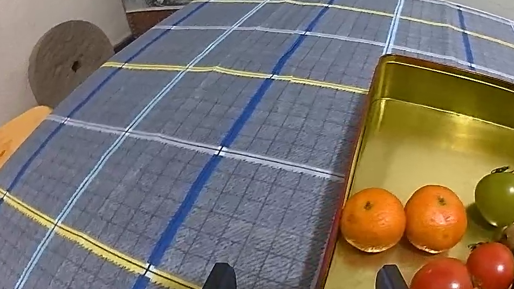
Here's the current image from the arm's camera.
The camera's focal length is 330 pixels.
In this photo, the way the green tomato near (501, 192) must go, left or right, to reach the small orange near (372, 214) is left.
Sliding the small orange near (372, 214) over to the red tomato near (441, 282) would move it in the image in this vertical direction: down.
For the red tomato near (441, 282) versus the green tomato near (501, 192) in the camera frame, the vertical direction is down.
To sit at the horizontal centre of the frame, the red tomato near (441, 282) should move left.
